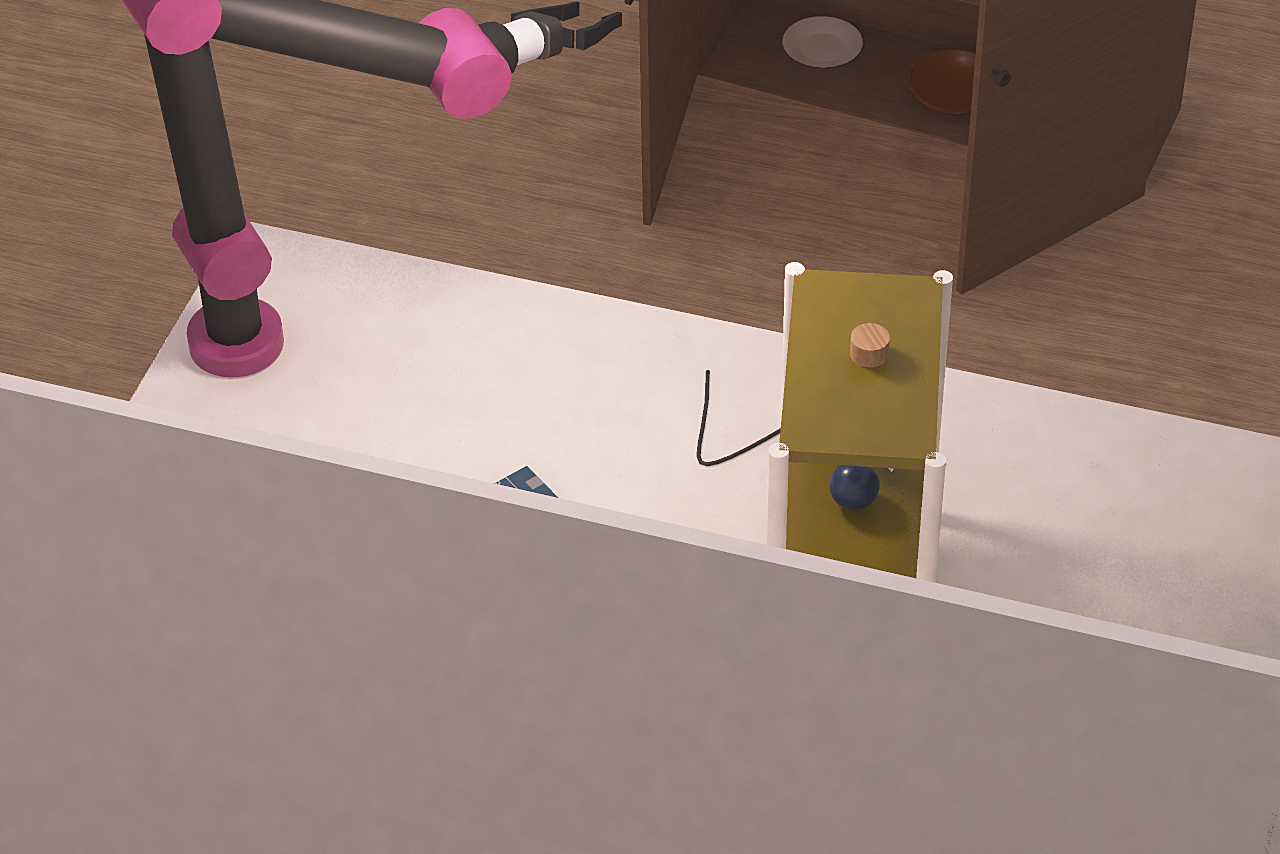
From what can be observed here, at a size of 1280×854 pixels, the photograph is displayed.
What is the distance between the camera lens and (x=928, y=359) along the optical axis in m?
3.381

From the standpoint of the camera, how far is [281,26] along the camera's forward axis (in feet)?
11.744

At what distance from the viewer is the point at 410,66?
3.653 m

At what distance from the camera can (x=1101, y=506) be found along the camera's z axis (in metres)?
3.765

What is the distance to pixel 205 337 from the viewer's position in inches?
155.11

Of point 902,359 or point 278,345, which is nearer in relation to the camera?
point 902,359

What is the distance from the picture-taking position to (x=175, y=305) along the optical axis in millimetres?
5245

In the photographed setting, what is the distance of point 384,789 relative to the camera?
3.428 metres

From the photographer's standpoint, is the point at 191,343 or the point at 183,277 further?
the point at 183,277

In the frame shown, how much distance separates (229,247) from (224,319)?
136mm

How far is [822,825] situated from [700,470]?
27.61 inches

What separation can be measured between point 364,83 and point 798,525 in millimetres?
2390

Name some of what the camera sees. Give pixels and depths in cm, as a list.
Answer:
- ball (854, 486): 344.6 cm

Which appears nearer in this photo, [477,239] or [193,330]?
[193,330]

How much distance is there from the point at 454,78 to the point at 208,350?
53.0 cm

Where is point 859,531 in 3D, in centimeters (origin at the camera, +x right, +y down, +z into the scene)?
(24.6, 11.7, 346.4)

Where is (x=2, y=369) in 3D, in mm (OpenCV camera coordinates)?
(-1059, -96, 5144)

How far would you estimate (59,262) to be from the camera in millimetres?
5322
